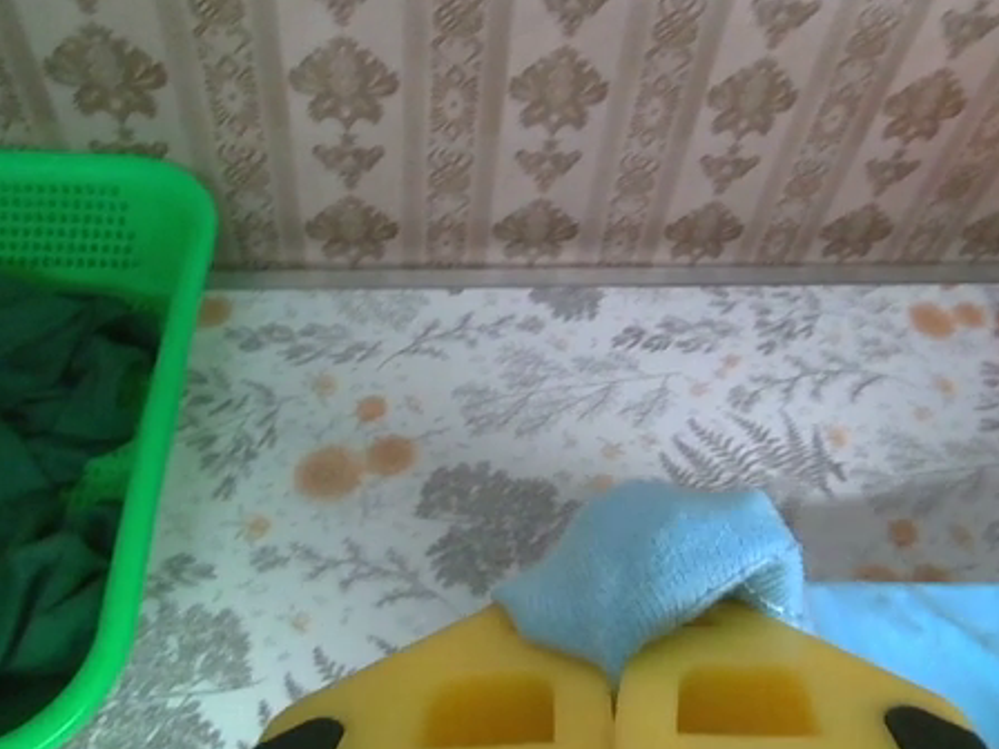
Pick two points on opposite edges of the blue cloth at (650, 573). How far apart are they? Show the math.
Actual size ~ 2.6 cm
Edge pixels: (508, 614), (791, 533)
Size in pixels = sqrt((791 - 508)**2 + (614 - 533)**2) = 294 px
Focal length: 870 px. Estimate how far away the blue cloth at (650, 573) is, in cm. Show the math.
Depth = focal length * actual size / size in pixels = 870 * 2.6 / 294 = 7.7 cm
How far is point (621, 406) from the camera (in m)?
0.628
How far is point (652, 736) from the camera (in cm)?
6.0
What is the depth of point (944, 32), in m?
0.605
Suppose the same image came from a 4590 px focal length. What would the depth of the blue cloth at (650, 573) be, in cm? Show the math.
Depth = focal length * actual size / size in pixels = 4590 * 2.6 / 294 = 40.6 cm
